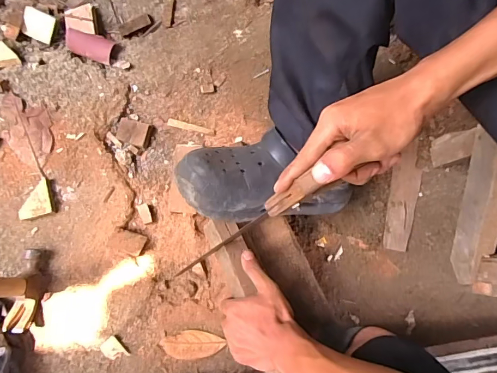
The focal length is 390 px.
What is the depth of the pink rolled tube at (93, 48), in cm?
73.2
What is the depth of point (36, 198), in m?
0.665
